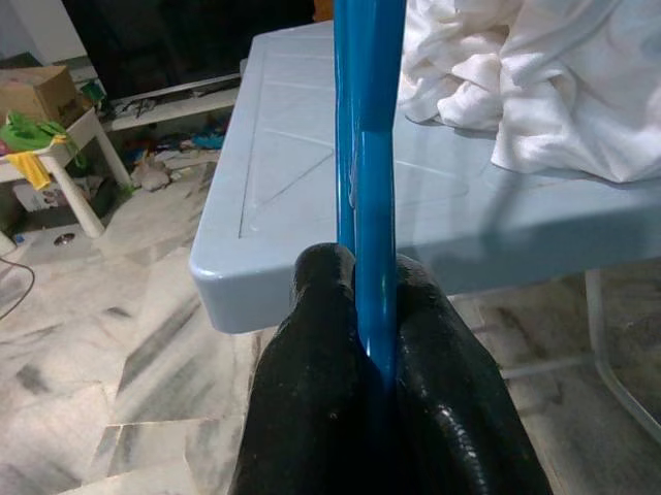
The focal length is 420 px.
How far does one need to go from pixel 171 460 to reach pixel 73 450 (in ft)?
0.860

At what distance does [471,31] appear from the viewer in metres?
0.263

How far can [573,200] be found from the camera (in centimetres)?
22.0

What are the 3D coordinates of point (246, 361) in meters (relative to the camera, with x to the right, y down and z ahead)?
(-0.232, 0.303, 1.128)

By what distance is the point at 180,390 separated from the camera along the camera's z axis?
1.089m

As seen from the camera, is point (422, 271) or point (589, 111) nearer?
point (422, 271)

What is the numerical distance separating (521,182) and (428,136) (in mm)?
90

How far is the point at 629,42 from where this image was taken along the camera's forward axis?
0.215 m

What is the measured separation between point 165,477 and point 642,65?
1.058 m

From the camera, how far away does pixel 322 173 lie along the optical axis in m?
0.290

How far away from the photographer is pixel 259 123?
1.327 feet

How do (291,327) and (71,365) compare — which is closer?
(291,327)

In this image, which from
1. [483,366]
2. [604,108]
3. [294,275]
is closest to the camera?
[483,366]

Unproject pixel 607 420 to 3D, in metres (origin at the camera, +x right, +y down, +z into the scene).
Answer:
(0.566, 0.355, 0.867)

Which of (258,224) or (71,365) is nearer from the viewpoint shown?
(258,224)

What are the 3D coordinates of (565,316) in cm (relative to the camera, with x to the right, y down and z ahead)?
(58.9, 17.2, 106.7)

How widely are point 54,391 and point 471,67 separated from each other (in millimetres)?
1326

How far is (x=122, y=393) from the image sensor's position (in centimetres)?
110.8

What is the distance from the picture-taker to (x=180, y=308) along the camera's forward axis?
1.327 m

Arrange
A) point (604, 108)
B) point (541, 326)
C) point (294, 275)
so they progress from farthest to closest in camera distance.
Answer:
point (541, 326), point (604, 108), point (294, 275)

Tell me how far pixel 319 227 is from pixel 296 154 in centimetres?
11.0

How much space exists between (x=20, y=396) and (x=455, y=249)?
4.529 ft

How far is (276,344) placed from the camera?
64 mm
